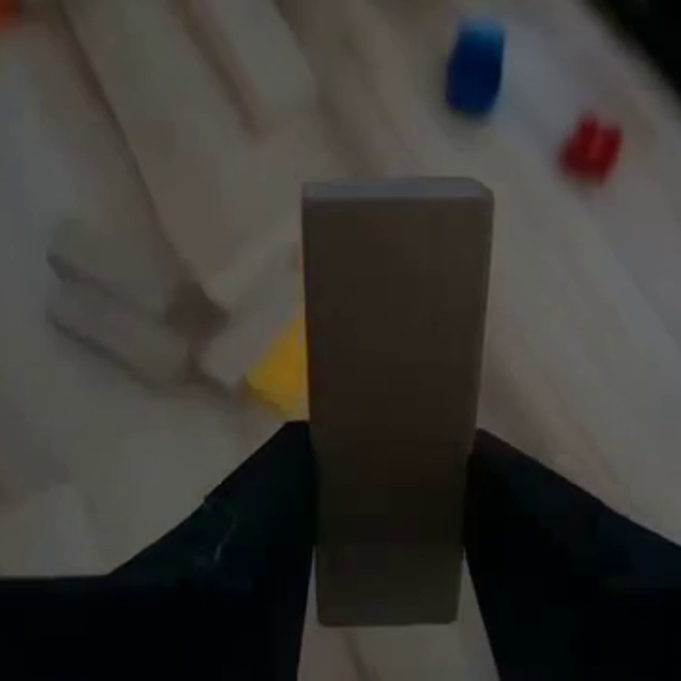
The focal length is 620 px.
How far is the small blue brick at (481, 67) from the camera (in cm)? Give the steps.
Actual span ≈ 3.6 cm
Edges: (448, 64), (503, 70)
Span in the image = √((503 - 448)² + (70 - 64)²) = 55 px
Depth = focal length · actual span / span in the image = 620 · 3.6 / 55 = 40.6 cm
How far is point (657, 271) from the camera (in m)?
0.39
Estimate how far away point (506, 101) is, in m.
0.43
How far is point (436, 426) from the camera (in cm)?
9.3
